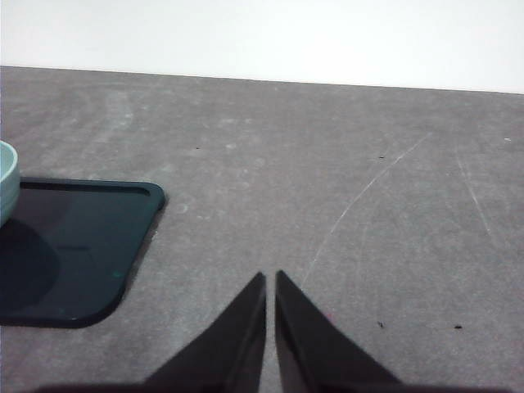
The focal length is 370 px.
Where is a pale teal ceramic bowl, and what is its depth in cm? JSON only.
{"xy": [10, 175], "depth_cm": 27.0}
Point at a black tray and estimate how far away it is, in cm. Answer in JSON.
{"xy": [71, 237], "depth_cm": 29.9}
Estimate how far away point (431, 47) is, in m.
0.640
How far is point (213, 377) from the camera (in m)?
0.068
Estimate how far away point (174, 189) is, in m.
0.371
